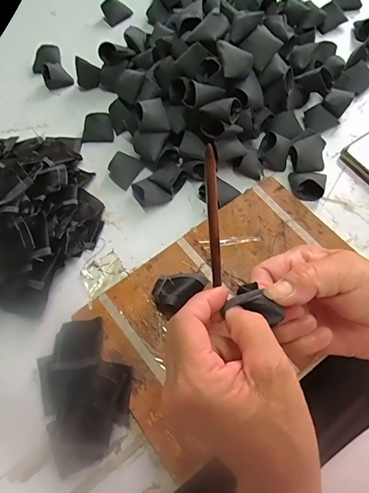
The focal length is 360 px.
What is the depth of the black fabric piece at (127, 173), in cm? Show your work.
Opposite edges: (138, 159), (118, 186)
Actual size ≈ 4.2 cm
Size in pixels = √((138 − 118)² + (186 − 159)²) = 34 px
Depth = focal length × actual size ÷ size in pixels = 360 × 4.2 ÷ 34 = 44.5 cm
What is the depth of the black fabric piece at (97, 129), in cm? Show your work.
Opposite edges: (82, 136), (114, 135)
Actual size ≈ 4.2 cm
Size in pixels = √((114 − 82)² + (136 − 135)²) = 32 px
Depth = focal length × actual size ÷ size in pixels = 360 × 4.2 ÷ 32 = 47.2 cm
